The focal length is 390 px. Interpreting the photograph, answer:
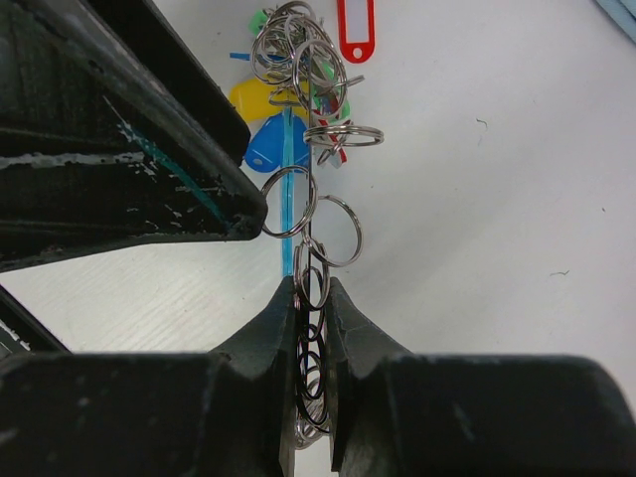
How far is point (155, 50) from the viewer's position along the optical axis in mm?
99

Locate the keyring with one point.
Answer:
(298, 199)

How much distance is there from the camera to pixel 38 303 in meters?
0.23

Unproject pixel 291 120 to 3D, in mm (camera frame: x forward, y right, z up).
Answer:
(190, -13, 58)

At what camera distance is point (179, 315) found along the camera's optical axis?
250 mm

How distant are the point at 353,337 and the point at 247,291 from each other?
0.18 meters

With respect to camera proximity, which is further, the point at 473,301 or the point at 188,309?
the point at 473,301

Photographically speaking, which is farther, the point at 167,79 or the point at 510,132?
the point at 510,132

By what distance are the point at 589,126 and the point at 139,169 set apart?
1.031 ft

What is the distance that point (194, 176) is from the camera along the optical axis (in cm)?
8.6

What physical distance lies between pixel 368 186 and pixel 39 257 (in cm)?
20.2

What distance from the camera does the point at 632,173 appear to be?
294mm

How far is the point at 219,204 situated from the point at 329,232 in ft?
0.55

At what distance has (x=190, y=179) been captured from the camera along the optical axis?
0.09m

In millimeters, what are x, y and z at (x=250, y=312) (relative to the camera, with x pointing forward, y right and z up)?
(258, -45, -48)

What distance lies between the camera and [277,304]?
0.11m

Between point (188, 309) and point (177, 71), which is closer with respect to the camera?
point (177, 71)

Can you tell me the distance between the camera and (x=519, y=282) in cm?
29.4
